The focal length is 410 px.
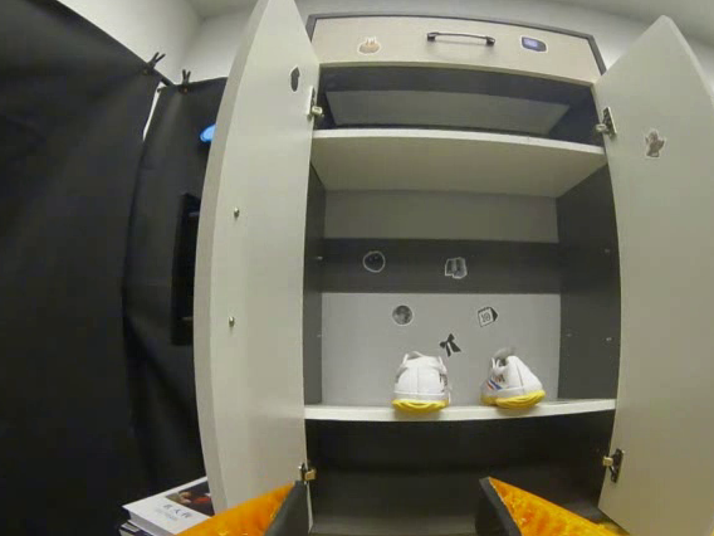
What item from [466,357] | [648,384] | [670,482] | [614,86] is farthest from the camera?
[466,357]

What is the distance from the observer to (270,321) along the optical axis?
0.401 meters

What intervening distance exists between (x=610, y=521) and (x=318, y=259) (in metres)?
0.716

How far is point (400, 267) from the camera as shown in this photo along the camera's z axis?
776 mm

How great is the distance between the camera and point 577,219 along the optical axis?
641 millimetres

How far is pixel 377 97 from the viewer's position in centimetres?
69.8

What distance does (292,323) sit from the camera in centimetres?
47.4

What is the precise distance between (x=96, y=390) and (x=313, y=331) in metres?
0.608

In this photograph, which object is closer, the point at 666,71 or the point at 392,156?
the point at 666,71

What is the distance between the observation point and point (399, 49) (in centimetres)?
58.4

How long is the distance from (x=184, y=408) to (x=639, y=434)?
3.274 ft

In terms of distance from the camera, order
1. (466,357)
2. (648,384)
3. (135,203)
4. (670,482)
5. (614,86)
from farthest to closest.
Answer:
(135,203), (466,357), (614,86), (648,384), (670,482)

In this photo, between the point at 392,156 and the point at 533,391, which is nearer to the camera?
the point at 533,391

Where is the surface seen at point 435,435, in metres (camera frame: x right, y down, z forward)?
(0.146, 0.364, 0.697)

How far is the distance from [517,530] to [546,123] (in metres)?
0.836

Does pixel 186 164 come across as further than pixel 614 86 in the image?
Yes

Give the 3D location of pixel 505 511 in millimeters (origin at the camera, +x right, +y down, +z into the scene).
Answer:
(47, 90, 103)

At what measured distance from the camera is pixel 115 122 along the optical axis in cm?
90.3

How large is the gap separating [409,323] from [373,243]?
192mm

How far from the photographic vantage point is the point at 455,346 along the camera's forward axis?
2.422 ft

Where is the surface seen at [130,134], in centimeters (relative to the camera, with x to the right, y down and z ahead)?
(-65.8, -45.1, 96.6)

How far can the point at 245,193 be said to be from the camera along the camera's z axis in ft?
1.126

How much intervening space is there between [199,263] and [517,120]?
0.708 meters
